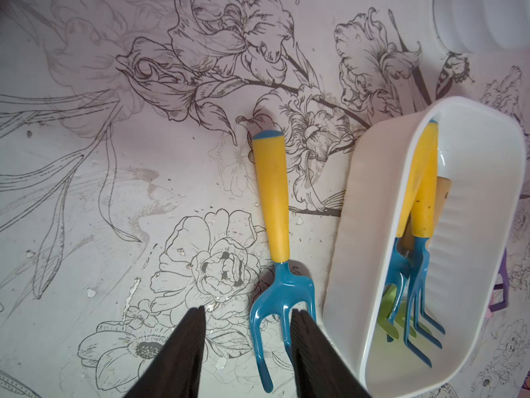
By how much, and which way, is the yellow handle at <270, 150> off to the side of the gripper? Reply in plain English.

0.015 meters to the right, approximately.

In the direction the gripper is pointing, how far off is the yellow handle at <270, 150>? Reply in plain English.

0.100 meters along the approach axis.

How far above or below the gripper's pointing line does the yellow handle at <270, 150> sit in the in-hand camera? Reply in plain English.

Around 0.041 meters up, I think.

